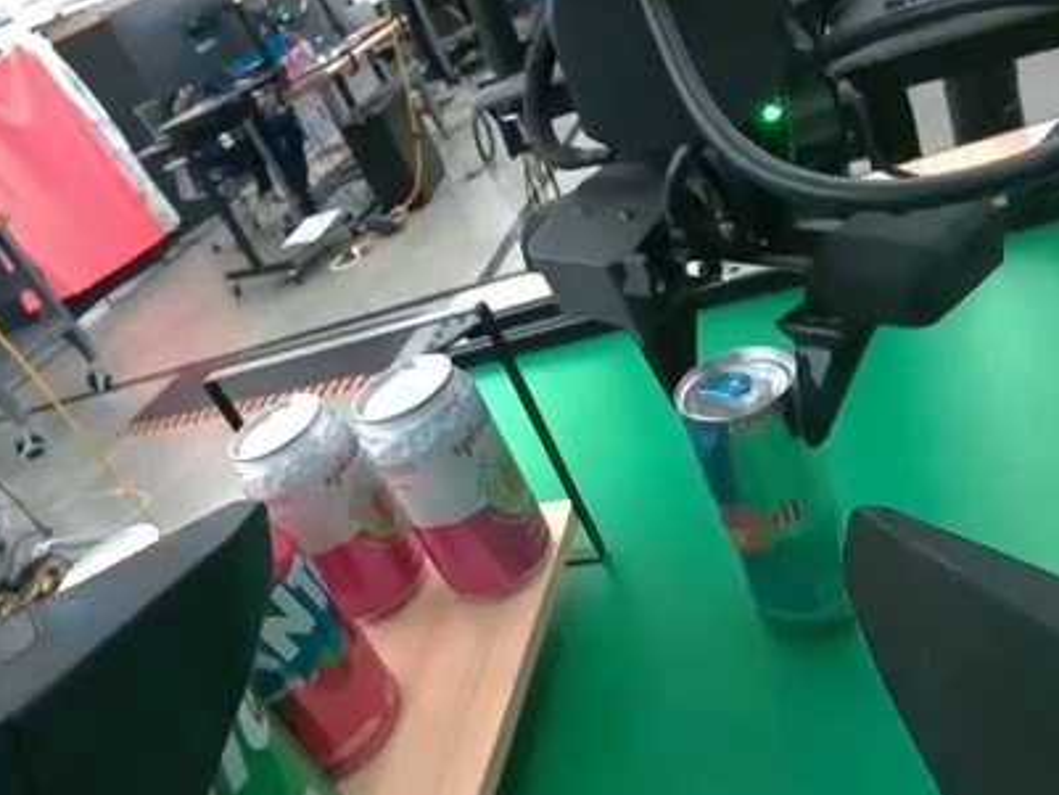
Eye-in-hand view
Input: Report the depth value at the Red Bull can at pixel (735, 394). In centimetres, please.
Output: 35.2 centimetres
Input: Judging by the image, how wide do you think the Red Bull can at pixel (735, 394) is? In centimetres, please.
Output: 4.8 centimetres
